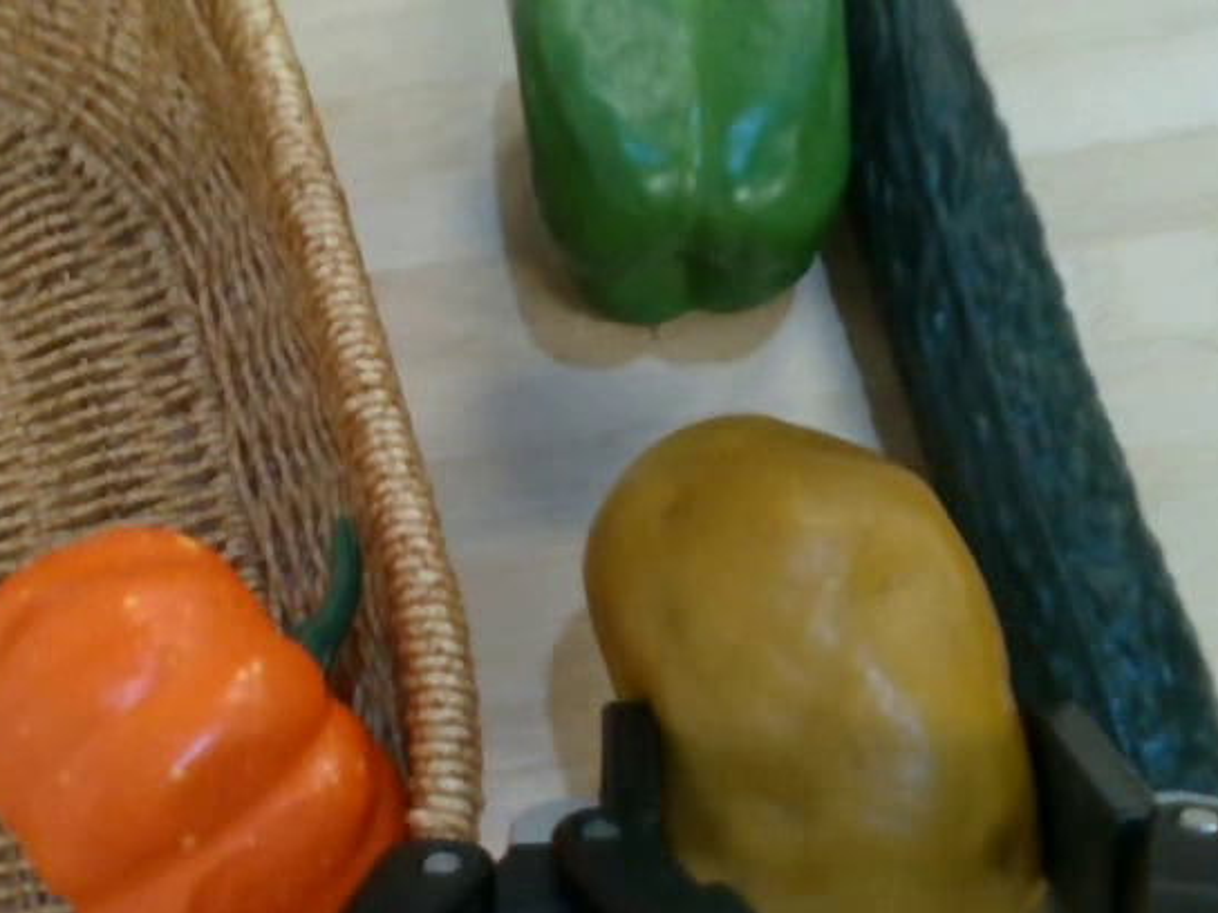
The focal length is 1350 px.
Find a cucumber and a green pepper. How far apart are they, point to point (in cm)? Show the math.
Cucumber: pixel (1024, 424), depth ≈ 26.0 cm
Green pepper: pixel (684, 142), depth ≈ 26.3 cm
Gap across the image ≈ 8.5 cm
Depth gap = 26.3 - 26.0 = 0.3 cm
Total distance = √(gap across the image² + depth gap²) = √(8.5² + 0.3²) = 8.5 cm
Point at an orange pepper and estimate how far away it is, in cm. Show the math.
Location: (166, 753)
Opposite edges: (36, 872), (308, 656)
Apparent size = √((308 - 36)² + (872 - 656)²) = 347 px
Actual size ≈ 5.1 cm
Depth = focal length · actual size / apparent size = 1350 · 5.1 / 347 = 19.8 cm
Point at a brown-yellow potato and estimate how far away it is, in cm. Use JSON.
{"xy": [813, 685], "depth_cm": 16.7}
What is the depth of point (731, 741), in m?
0.169
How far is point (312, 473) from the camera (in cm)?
28.5
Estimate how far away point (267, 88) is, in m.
0.246
